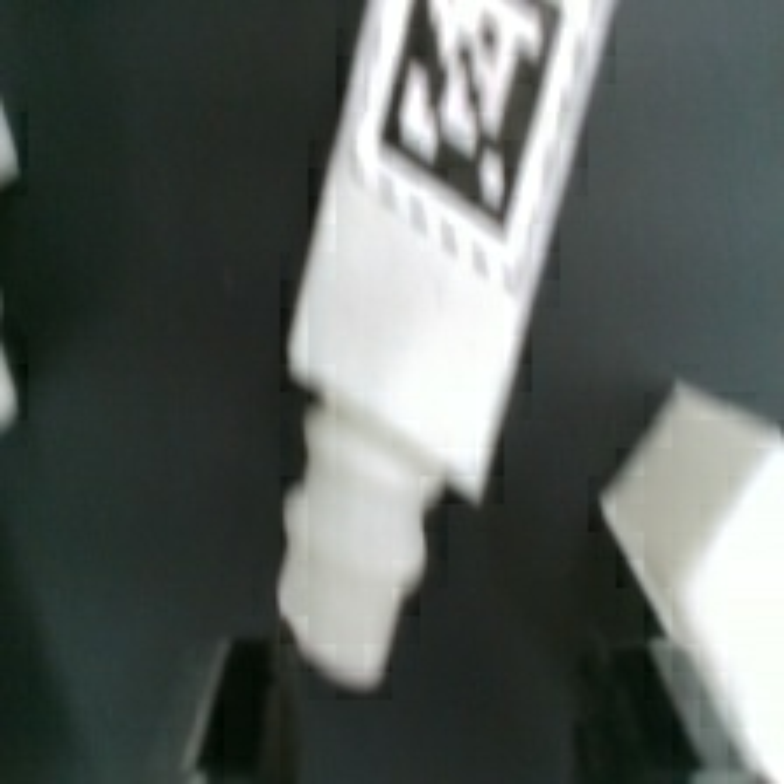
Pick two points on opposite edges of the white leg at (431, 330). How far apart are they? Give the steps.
True size ≈ 3.2 cm
Edges: (299, 295), (519, 354)
Size in pixels = √((519 - 299)² + (354 - 295)²) = 228 px
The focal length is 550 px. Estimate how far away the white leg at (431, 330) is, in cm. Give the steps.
Depth = focal length × true size / size in pixels = 550 × 3.2 / 228 = 7.7 cm
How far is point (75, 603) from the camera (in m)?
0.12
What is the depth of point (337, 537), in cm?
8.9
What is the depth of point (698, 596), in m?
0.08
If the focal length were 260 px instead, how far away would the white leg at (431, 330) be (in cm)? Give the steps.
Depth = focal length × true size / size in pixels = 260 × 3.2 / 228 = 3.6 cm
